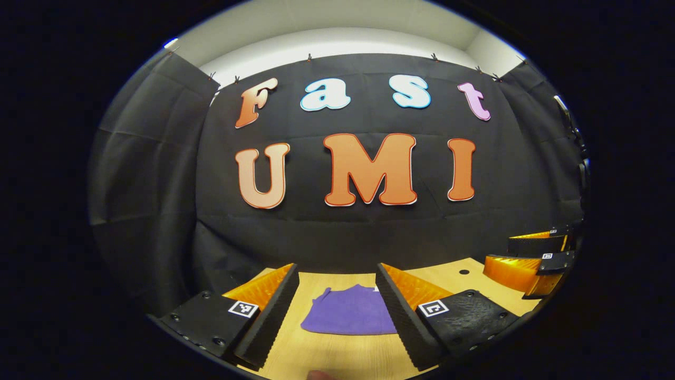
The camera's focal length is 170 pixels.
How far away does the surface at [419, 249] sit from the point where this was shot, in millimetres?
694

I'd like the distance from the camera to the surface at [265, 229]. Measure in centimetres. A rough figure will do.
80

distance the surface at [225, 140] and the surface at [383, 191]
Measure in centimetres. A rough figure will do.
94

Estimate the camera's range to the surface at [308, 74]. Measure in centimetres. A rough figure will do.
71

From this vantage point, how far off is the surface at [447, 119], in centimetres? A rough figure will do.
61

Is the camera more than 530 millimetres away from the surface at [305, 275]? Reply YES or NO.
YES

